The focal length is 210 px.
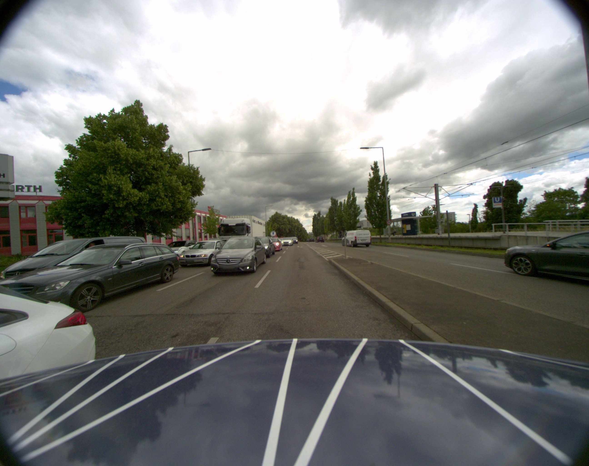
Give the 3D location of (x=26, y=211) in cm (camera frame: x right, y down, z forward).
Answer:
(-3332, -291, 2564)

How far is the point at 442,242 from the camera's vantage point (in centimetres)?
2295

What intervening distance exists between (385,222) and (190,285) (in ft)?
76.8

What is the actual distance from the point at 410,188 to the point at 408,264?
18.8 m

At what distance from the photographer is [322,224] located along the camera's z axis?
64.6 metres

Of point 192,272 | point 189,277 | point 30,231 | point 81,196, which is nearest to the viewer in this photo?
point 189,277

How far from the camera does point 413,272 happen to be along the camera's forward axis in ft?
26.9

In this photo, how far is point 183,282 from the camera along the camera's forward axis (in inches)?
307

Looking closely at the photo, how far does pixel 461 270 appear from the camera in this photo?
8.31 meters

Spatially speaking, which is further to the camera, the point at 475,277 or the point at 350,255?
the point at 350,255

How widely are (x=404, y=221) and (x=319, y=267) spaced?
28.1 meters

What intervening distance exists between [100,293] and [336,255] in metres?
13.0

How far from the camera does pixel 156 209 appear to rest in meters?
14.1

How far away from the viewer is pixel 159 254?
7422 mm

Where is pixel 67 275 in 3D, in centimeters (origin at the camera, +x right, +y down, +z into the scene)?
(-521, 93, 473)

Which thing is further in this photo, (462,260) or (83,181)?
(83,181)

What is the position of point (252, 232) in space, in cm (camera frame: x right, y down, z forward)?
(-420, -24, 1999)

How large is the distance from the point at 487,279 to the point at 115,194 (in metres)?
18.1

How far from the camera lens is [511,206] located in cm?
4041

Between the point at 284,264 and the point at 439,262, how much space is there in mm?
8095

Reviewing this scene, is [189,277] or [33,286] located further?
[189,277]

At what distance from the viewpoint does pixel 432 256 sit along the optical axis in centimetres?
1313

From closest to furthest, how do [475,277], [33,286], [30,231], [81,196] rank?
[33,286]
[475,277]
[81,196]
[30,231]
